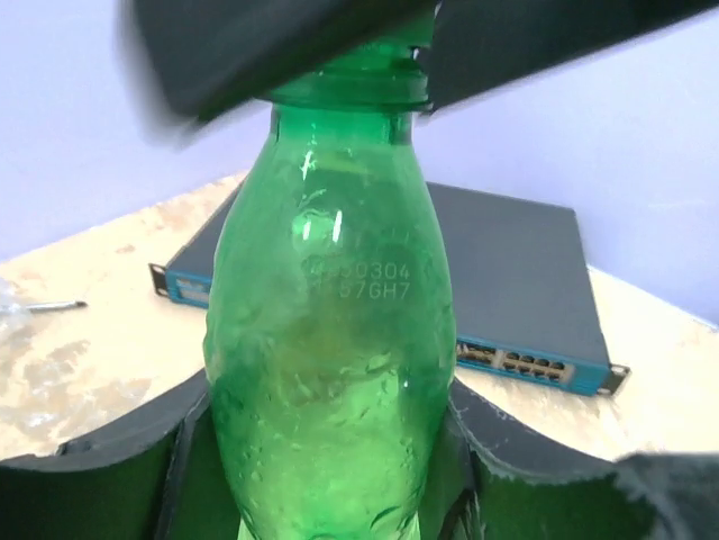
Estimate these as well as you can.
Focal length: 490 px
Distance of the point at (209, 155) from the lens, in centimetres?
Approximately 70.8 centimetres.
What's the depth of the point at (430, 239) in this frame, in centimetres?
Approximately 8.9 centimetres.
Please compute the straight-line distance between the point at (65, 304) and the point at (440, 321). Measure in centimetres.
Approximately 52.2 centimetres.
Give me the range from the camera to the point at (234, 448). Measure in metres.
Approximately 0.096 metres.
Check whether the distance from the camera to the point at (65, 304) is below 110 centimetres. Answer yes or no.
Yes.
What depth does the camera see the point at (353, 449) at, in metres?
Approximately 0.088 metres.
